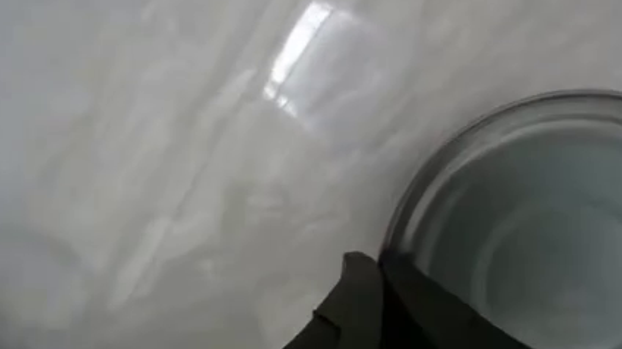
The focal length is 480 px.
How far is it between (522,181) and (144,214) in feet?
0.371

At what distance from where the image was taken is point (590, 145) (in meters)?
0.123

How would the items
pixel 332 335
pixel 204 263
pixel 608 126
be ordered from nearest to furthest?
pixel 332 335 < pixel 608 126 < pixel 204 263

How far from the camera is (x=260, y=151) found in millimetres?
142

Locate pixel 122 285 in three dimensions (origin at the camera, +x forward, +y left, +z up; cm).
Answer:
(15.4, 6.1, -3.6)

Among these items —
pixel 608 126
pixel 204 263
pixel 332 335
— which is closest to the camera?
pixel 332 335

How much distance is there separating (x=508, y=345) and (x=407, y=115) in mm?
83

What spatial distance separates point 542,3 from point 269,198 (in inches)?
3.66

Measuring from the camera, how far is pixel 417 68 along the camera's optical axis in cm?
13.2

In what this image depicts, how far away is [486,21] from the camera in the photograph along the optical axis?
0.128 m

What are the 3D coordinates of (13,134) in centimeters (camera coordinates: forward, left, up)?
(15.3, 9.3, 1.3)

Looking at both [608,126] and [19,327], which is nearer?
[608,126]

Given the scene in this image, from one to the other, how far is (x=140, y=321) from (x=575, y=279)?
0.134 meters

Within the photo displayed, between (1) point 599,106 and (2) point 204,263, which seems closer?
(1) point 599,106

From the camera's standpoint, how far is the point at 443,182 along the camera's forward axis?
13.3cm

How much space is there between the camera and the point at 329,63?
136 millimetres

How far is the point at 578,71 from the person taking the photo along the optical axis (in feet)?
0.413

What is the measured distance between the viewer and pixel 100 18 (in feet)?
0.474

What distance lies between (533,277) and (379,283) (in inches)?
2.64

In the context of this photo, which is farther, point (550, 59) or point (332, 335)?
point (550, 59)

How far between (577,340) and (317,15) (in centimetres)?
11.9

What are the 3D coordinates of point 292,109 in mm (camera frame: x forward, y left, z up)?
(139, 5, 19)

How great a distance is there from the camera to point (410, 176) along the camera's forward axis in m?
0.136
